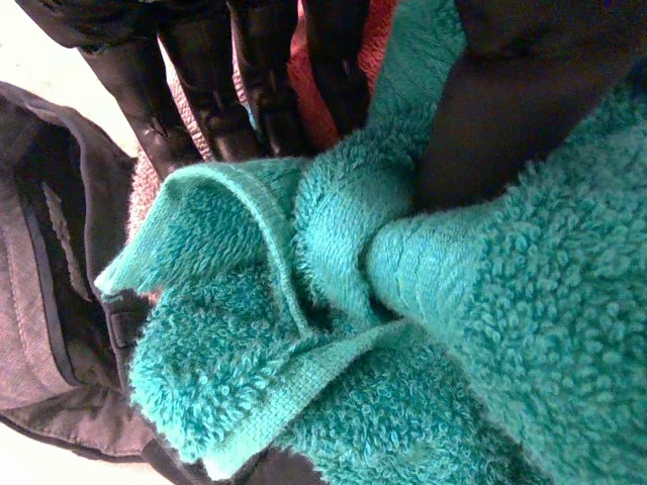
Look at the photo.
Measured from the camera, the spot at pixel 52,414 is one hundred ninety millimetres away.
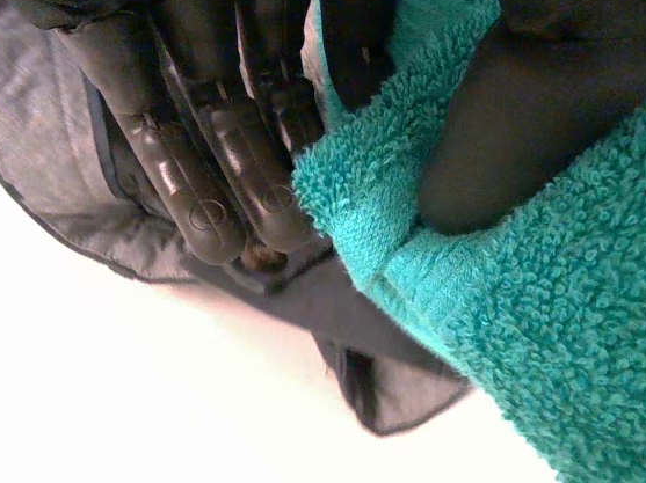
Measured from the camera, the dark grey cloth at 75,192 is two hundred millimetres away.
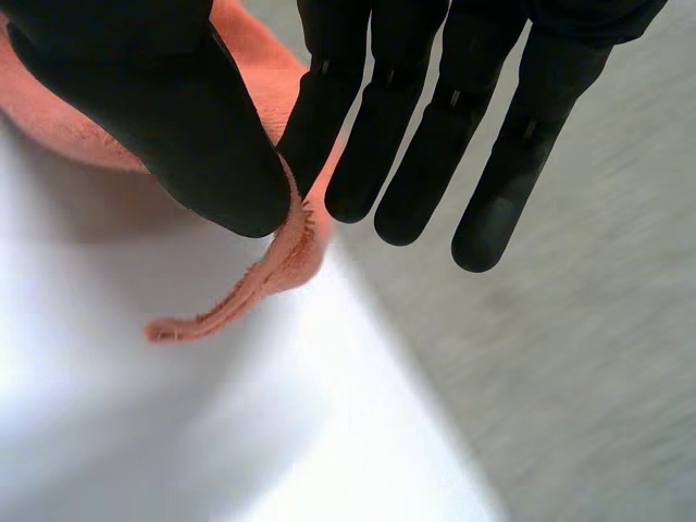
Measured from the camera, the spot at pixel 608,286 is five hundred fourteen millimetres away.
